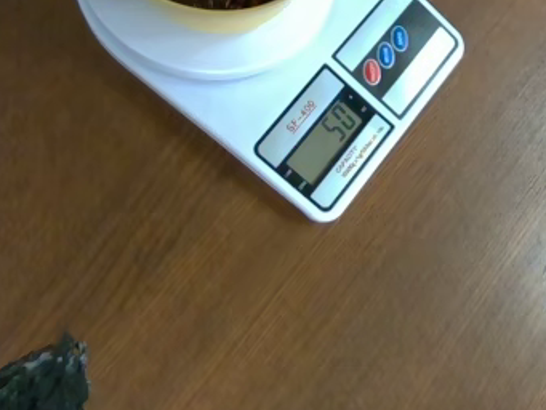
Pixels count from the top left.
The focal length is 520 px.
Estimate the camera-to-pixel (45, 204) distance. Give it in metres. 0.30
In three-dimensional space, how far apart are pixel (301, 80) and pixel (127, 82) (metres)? 0.10
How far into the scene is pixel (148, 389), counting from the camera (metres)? 0.29
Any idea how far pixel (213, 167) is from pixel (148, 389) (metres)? 0.13
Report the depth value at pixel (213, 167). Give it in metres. 0.31
